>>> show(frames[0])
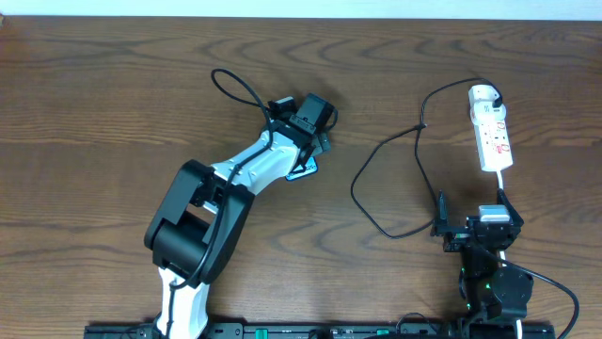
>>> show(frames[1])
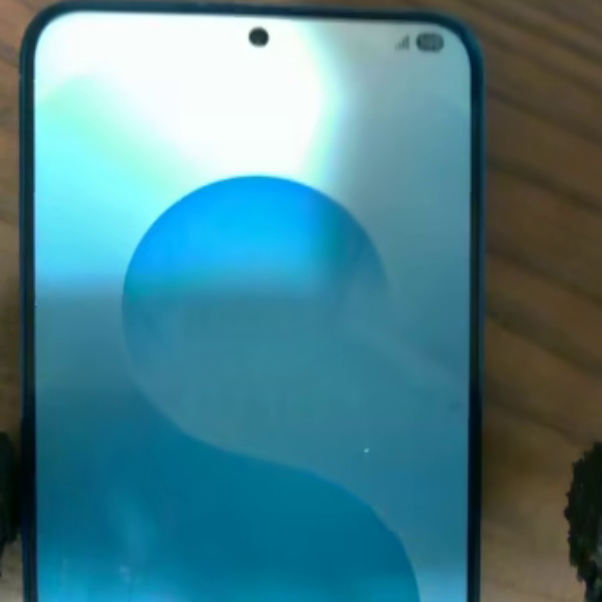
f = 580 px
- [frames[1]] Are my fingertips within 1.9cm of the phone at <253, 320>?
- No.
